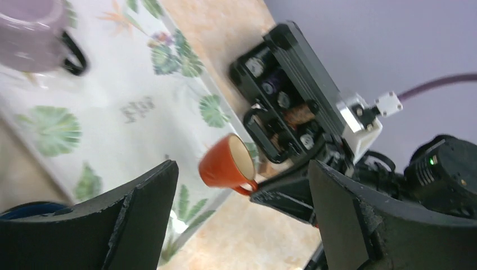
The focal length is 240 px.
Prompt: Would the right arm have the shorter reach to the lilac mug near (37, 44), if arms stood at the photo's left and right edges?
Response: no

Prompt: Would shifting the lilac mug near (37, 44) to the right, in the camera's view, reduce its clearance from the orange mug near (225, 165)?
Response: yes

